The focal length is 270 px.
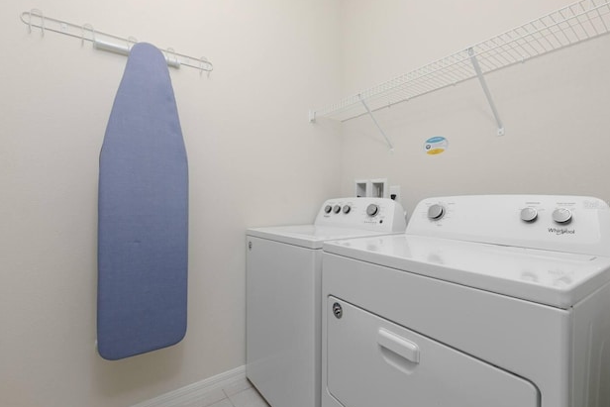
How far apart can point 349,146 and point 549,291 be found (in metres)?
1.64

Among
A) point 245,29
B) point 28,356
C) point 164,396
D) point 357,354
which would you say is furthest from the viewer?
point 245,29

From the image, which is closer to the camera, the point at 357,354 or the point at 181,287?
the point at 357,354

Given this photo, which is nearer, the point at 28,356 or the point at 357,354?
the point at 357,354

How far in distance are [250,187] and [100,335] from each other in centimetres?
94

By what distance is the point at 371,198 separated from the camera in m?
1.51

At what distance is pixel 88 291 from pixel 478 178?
6.00 feet

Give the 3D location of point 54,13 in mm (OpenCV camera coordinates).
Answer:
(-1015, -772, 1126)

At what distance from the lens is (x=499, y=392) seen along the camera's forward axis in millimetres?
537

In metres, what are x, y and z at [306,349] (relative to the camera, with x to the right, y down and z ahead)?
(0.01, 0.57, 1.08)

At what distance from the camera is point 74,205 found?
1.17 meters

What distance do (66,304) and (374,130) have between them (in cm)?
183

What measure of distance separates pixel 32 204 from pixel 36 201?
0.6 inches

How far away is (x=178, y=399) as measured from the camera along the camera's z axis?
138 cm

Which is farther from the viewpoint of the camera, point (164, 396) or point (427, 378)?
point (164, 396)

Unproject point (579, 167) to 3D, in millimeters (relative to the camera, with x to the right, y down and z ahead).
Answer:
(1031, -134, 1018)

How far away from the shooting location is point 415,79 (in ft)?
4.70

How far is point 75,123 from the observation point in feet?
3.83

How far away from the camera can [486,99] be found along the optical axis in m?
1.25

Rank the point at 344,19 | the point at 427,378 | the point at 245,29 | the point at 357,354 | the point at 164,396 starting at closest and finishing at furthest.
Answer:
the point at 427,378 < the point at 357,354 < the point at 164,396 < the point at 245,29 < the point at 344,19

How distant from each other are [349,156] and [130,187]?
54.5 inches

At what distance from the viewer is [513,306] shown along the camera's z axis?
0.52 metres

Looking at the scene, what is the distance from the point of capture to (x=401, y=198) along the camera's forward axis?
63.8 inches
